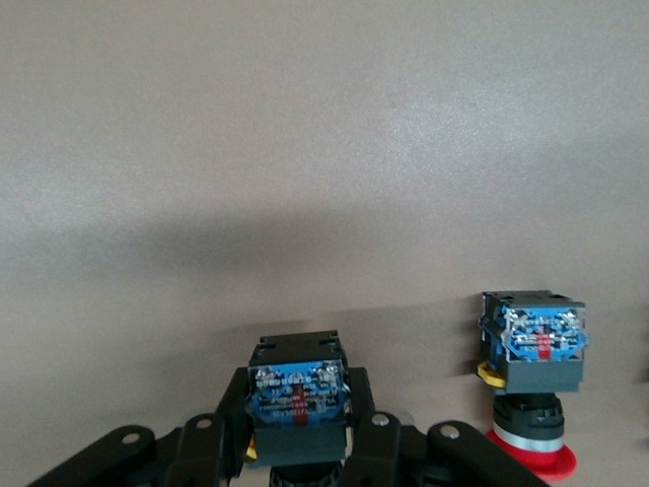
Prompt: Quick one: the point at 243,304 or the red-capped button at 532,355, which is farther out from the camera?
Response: The point at 243,304, by depth.

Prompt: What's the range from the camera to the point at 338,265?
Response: 185 millimeters from the camera.

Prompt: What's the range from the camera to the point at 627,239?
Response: The camera is 181 millimeters from the point at 627,239.

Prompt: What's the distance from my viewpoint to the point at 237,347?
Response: Approximately 192 millimeters.

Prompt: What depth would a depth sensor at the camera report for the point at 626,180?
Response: The camera is 177 millimeters from the point at 626,180.

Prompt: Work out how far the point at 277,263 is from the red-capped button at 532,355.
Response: Approximately 117 millimeters.

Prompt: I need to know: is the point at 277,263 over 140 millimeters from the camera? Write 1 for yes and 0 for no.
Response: 1

